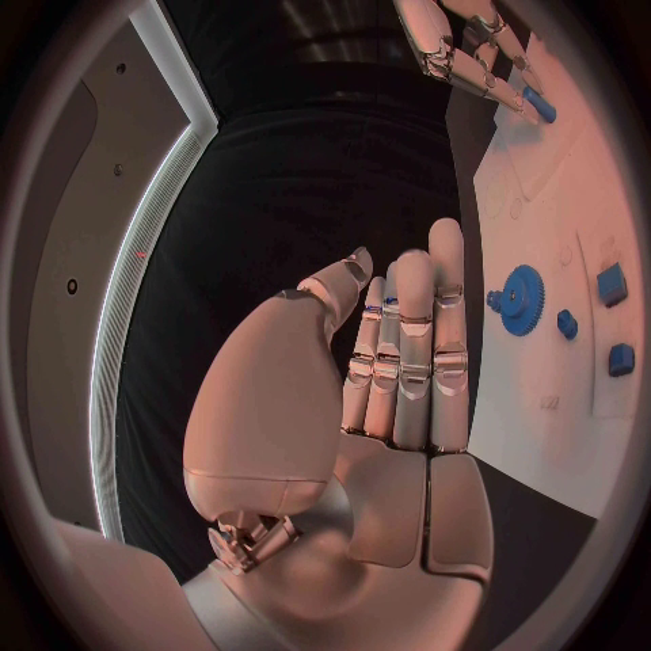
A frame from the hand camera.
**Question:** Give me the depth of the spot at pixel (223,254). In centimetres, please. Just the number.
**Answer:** 81.1

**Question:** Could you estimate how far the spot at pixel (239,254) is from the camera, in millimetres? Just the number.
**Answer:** 788

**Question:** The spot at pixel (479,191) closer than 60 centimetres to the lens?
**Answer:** yes

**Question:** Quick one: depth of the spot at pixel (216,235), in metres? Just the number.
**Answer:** 0.843

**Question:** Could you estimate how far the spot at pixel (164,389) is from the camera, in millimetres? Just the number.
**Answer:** 781

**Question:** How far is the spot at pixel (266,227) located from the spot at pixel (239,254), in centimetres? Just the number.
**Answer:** 16.3

